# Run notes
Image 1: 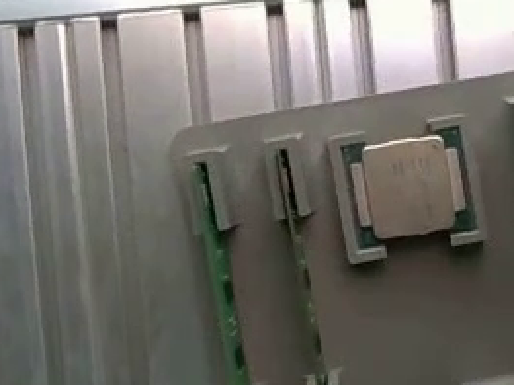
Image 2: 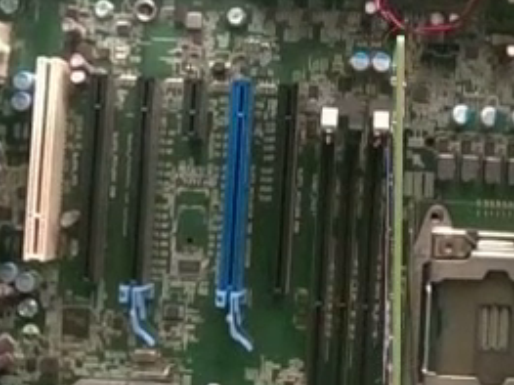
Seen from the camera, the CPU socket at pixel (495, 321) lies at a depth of 329 mm.
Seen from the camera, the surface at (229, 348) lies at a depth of 343 mm.
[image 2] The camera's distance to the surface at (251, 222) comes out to 342 mm.
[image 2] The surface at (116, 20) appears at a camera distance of 348 mm.
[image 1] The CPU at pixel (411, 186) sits 342 mm from the camera.
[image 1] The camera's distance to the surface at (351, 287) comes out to 358 mm.
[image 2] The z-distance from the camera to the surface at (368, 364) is 334 mm.
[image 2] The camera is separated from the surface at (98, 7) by 348 mm.
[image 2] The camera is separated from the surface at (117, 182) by 348 mm.
